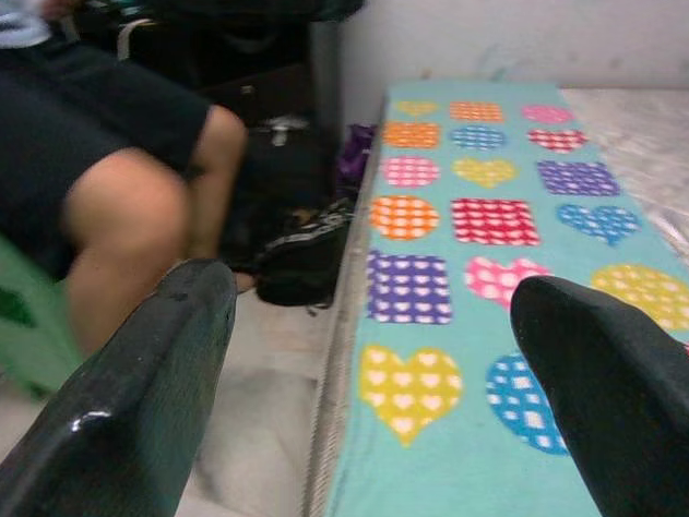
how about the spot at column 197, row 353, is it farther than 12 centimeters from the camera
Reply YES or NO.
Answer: NO
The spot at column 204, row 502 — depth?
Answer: 83.1 centimeters
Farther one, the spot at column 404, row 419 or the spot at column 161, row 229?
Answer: the spot at column 161, row 229
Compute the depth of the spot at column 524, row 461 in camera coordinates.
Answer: 41.9 centimeters
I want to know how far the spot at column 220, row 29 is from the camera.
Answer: 98.9 centimeters
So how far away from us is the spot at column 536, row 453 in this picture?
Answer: 42.5 centimeters
